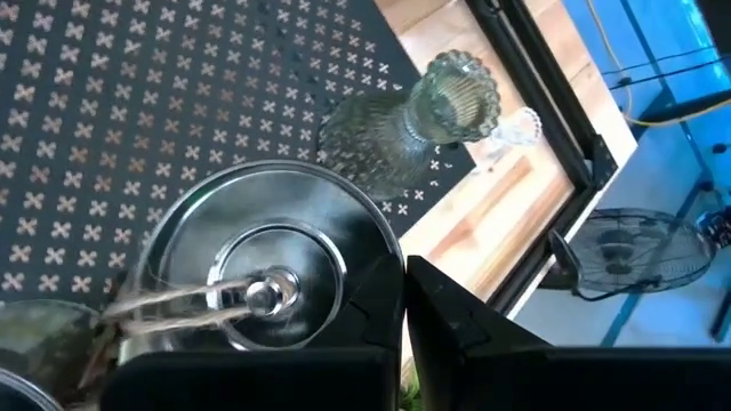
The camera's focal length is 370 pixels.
Q: Estimate the distance from the camera to the surface at (438, 51).
A: The photo places the surface at (438, 51) at a depth of 45.6 cm.
Q: Checking: how far is the surface at (179, 146) from my camera right now?
A: The range from the camera to the surface at (179, 146) is 18.8 cm.
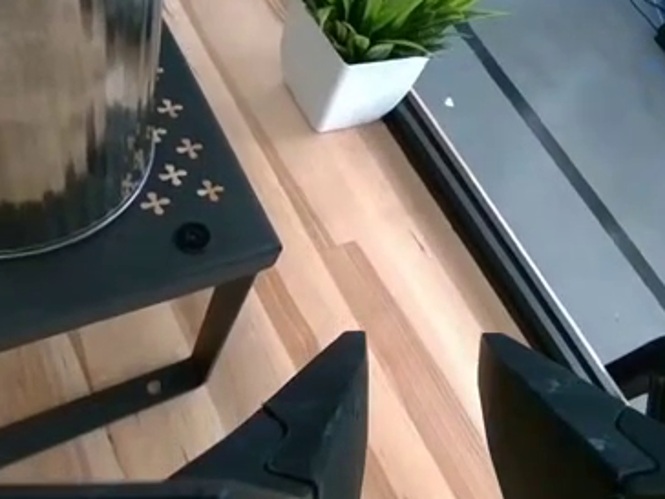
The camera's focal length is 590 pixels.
Q: Estimate the distance from the camera to the surface at (278, 273).
A: The photo places the surface at (278, 273) at a depth of 32.8 cm.
Q: Checking: how far is the surface at (351, 192) from my camera right now?
A: The range from the camera to the surface at (351, 192) is 37.4 cm.
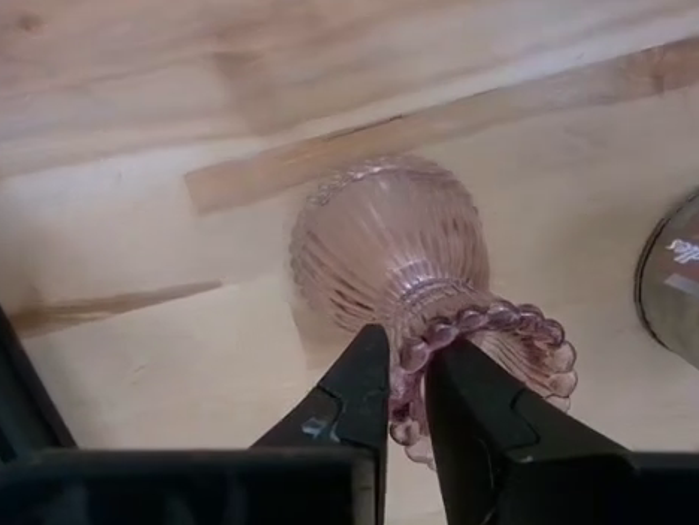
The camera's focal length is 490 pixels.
Q: Estimate the distance from the camera to the surface at (332, 111).
A: The photo places the surface at (332, 111) at a depth of 16.2 cm.
Q: Checking: how far is the surface at (176, 168) from my camera right now?
A: The range from the camera to the surface at (176, 168) is 16.9 cm.
